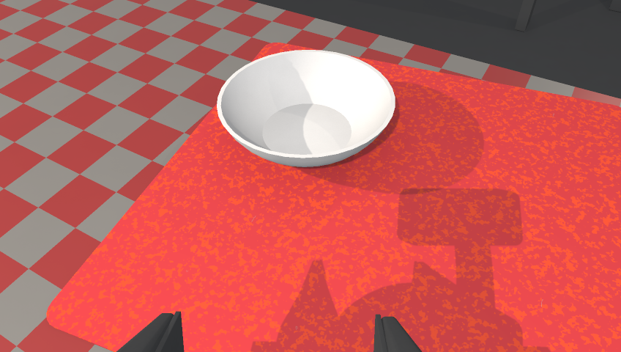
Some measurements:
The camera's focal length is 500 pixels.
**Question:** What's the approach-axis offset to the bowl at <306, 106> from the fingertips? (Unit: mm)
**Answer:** 302

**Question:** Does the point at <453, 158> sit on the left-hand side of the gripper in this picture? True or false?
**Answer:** False.

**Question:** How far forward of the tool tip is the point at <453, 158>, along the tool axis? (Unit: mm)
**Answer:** 254

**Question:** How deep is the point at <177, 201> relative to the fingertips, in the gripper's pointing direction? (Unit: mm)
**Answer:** 216

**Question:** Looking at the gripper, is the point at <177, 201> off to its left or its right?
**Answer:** left

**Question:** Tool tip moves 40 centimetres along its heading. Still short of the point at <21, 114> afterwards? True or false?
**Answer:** False.

